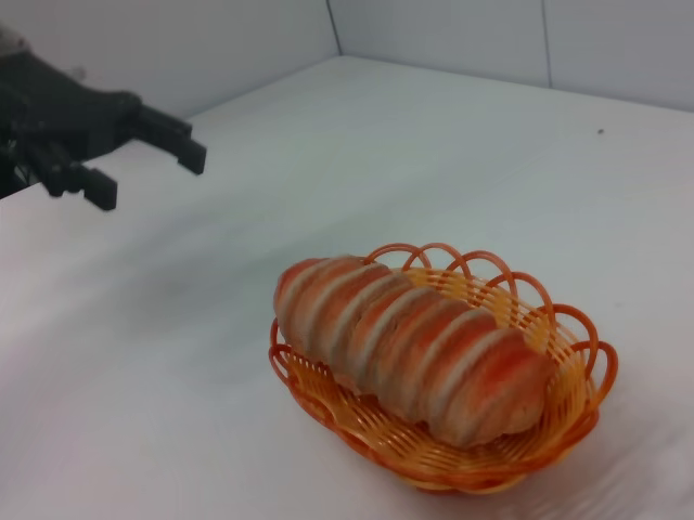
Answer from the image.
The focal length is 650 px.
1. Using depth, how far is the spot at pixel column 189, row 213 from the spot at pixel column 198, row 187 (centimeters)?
5.7 cm
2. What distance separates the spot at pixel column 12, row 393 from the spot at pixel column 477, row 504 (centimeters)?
32.0 cm
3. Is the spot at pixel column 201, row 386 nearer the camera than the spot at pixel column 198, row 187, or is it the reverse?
the spot at pixel column 201, row 386
